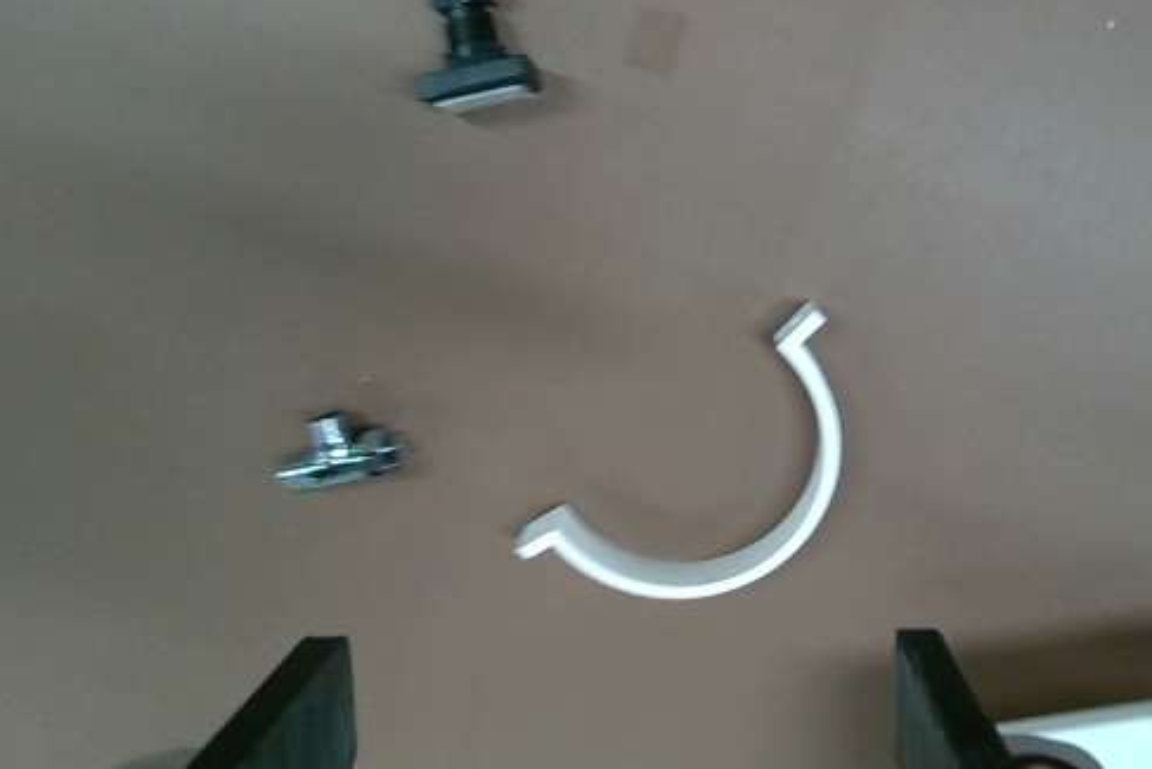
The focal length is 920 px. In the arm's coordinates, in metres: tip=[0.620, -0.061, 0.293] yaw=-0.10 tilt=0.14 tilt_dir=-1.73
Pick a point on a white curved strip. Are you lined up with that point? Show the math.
White curved strip: at (656, 578)
Spot straight below the gripper: (670, 297)
Gap right in the picture ≈ -0.010 m
Gap up in the picture ≈ -0.147 m
Picture right, in the arm's axes = (cos(yaw), sin(yaw)) = (cos(-0.10), sin(-0.10)) = (0.995, -0.100)
Picture up, in the arm's axes = (-sin(yaw), cos(yaw)) = (0.100, 0.995)
Move = gap right · picture right + gap up · picture up = -0.010 · (0.995, -0.100) + (-0.147) · (0.100, 0.995) = (-0.025, -0.145) m
Target = tip + move = (0.620, -0.061) + (-0.025, -0.145) = (0.595, -0.206) m
Length of the move = √((-0.025)² + (-0.145)²) = 0.147 m
Lined up (within 0.02 m)? 0.147 ≥ 0.02, so no
